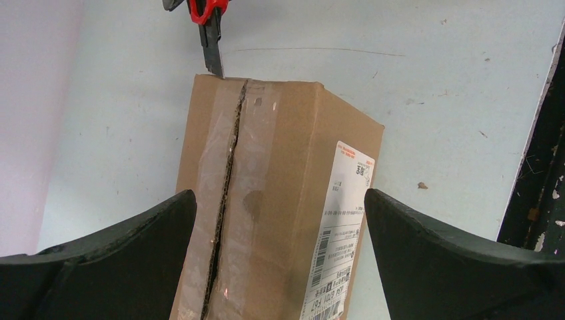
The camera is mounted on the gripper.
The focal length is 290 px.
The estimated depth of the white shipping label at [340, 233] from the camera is 189 mm.
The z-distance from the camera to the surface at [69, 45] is 548 mm.
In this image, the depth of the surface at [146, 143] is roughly 410 mm.
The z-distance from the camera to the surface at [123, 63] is 457 mm.
